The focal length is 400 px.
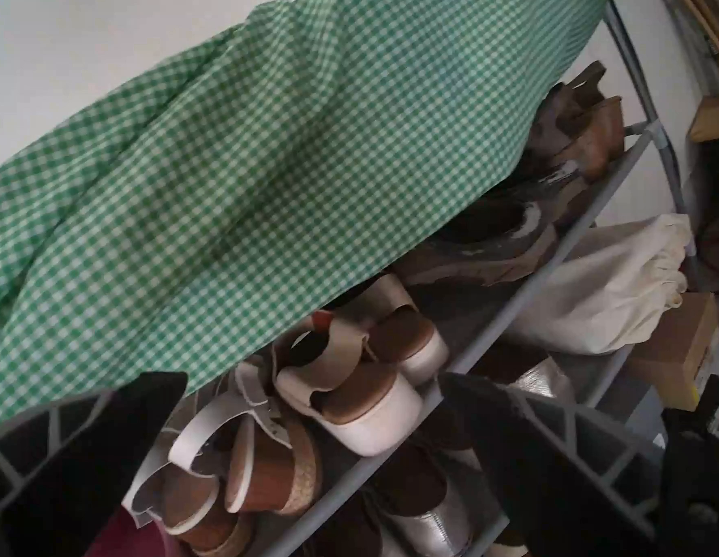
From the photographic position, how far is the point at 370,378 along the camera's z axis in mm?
301

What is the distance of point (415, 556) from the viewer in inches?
13.98

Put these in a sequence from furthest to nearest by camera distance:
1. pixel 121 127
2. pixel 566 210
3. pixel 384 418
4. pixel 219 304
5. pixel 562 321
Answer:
pixel 562 321
pixel 566 210
pixel 384 418
pixel 219 304
pixel 121 127

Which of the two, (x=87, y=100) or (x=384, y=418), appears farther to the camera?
(x=87, y=100)

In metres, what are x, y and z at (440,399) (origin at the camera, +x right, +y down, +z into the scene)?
(0.065, 0.095, 0.313)

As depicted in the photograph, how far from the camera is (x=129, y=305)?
0.152m

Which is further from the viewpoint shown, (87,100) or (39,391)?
(87,100)

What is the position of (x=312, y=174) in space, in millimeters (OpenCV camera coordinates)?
(-24, -55, 205)

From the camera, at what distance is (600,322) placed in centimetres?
44.1

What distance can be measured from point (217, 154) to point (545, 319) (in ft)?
1.475

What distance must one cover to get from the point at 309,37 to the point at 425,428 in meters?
0.404

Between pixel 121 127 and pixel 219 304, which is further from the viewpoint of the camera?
pixel 219 304

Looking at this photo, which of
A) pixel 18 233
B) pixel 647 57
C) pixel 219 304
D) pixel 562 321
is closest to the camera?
pixel 18 233

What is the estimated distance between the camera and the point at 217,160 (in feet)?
0.558

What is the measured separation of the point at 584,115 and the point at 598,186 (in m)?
0.089

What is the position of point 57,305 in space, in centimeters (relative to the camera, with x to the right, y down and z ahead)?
(-11.6, 1.1, 13.4)

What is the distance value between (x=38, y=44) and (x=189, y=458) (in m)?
0.520

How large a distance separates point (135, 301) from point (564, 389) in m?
0.410

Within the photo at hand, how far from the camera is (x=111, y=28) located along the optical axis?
0.427m

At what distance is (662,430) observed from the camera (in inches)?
17.93

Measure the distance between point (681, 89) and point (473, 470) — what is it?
145.7 centimetres

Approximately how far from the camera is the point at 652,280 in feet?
1.422

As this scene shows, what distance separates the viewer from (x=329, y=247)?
8.21 inches
